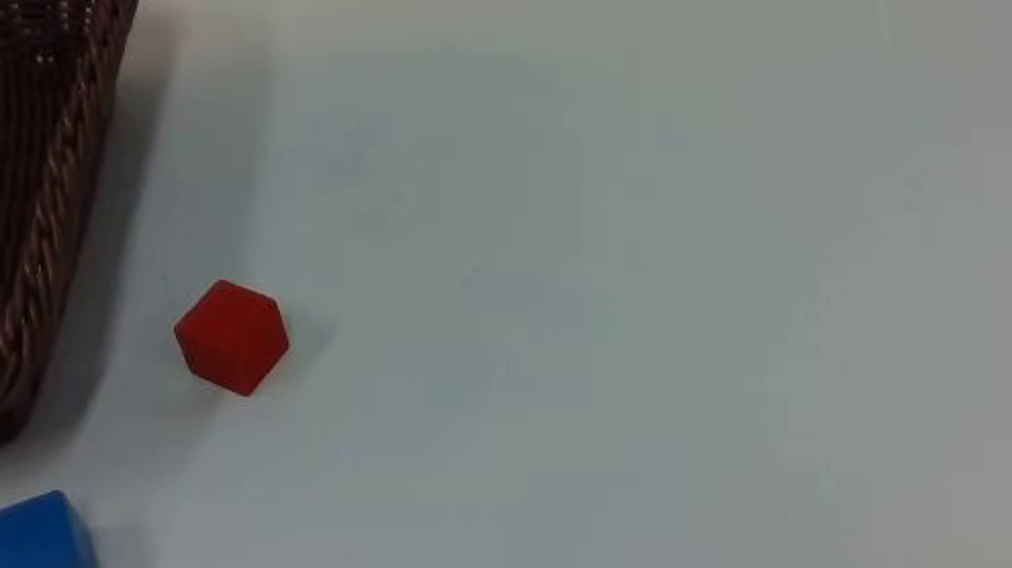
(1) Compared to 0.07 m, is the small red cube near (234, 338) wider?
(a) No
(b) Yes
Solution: a
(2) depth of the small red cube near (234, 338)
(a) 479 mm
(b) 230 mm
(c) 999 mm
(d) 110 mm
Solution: a
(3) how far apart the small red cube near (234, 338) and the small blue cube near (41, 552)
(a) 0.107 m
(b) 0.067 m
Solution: a
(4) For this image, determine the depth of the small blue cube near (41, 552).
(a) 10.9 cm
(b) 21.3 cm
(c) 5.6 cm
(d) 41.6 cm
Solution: d
